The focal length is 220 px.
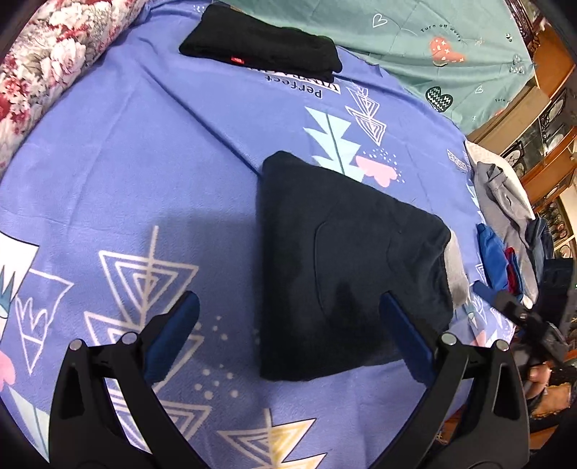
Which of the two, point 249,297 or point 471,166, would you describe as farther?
point 471,166

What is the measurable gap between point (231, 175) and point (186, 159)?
0.159 ft

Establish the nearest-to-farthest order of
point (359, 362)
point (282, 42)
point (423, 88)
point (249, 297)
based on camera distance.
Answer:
point (359, 362) → point (249, 297) → point (282, 42) → point (423, 88)

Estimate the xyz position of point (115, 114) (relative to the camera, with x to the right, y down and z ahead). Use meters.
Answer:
(-0.198, -0.132, 0.171)

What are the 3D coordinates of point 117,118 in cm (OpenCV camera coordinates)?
(-19.3, -12.6, 17.1)

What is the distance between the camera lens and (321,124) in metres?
0.296

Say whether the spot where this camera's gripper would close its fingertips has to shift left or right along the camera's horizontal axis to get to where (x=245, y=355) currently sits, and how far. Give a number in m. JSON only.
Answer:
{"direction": "left", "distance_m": 0.030}

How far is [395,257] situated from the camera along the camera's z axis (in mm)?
173

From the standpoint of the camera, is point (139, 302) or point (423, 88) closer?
point (139, 302)

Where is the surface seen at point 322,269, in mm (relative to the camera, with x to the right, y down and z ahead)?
(23, 26, 144)

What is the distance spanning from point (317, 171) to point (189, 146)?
13.1 centimetres

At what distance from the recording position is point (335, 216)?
16.4 centimetres

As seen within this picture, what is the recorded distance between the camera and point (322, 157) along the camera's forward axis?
26.5 centimetres

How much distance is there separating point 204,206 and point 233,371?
134 millimetres

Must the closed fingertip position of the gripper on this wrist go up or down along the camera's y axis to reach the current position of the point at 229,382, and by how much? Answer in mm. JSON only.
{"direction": "down", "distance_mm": 68}

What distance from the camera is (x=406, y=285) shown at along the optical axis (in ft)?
0.545

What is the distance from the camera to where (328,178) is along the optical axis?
175 mm

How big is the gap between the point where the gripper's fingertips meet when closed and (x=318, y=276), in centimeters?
2.4

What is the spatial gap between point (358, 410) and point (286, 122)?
0.324m

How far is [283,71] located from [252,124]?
5.92 inches

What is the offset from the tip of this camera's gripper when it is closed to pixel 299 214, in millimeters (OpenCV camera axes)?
(8, -45, 27)

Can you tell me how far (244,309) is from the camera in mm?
157

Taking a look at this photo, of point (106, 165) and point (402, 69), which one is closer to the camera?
point (106, 165)

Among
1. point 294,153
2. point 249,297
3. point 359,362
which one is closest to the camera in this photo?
point 359,362

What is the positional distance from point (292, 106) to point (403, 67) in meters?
0.512

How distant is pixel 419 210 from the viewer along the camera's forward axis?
0.650ft

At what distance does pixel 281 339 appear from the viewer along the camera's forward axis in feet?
0.404
